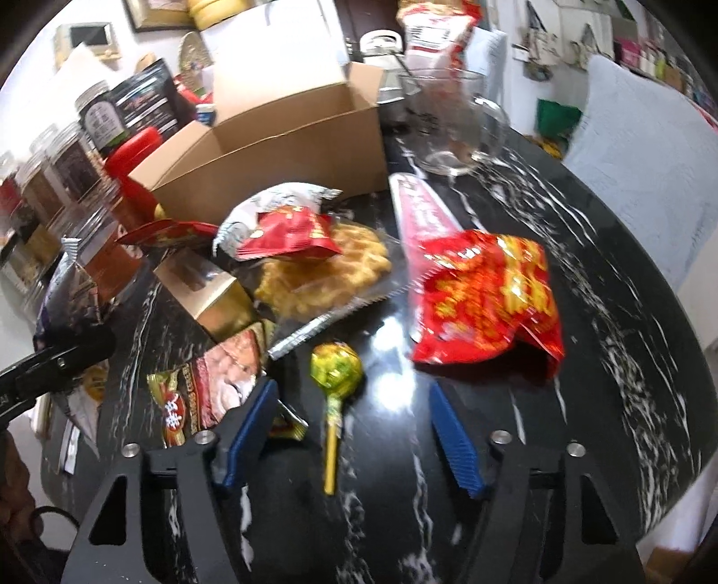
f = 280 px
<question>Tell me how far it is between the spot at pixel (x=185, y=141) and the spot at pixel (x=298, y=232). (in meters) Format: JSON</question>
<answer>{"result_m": 0.316}</answer>
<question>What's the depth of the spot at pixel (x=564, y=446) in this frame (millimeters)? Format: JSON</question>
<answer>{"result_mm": 99}</answer>
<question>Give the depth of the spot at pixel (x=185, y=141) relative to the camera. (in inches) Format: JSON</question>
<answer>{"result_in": 11.1}</answer>
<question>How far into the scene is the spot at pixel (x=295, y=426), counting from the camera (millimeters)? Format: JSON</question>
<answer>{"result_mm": 124}</answer>
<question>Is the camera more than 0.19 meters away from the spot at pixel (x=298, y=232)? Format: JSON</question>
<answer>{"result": false}</answer>
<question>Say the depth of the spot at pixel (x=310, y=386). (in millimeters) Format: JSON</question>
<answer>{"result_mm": 153}</answer>
